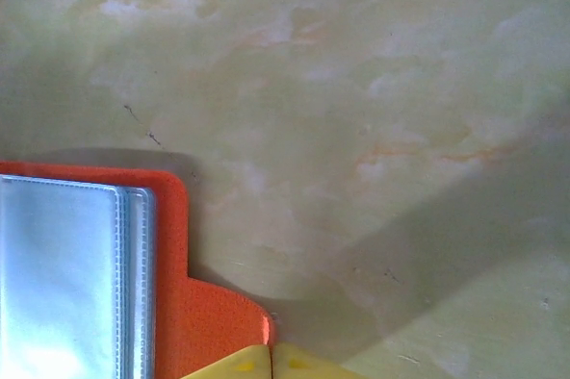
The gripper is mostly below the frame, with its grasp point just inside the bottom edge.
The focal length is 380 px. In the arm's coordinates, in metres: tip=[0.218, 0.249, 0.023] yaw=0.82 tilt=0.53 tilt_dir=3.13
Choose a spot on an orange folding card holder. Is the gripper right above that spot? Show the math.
Orange folding card holder: at (205, 322)
Spot straight below the gripper: (287, 345)
Offset right in the picture: about -0.023 m
Offset up in the picture: about 0.006 m
Picture right, in the arm's axes = (cos(yaw), sin(yaw)) = (cos(0.82), sin(0.82)) = (0.682, 0.731)
Picture up, in the arm's axes = (-sin(yaw), cos(yaw)) = (-0.731, 0.682)
Move = offset right * picture right + offset up * picture up = -0.023 * (0.682, 0.731) + 0.006 * (-0.731, 0.682) = (-0.020, -0.013) m
Target = tip + move = (0.218, 0.249) + (-0.020, -0.013) = (0.198, 0.236) m
Length of the move = sqrt((-0.020)^2 + (-0.013)^2) = 0.024 m
Lined up (within 0.02 m)? 0.024 >= 0.02, so no
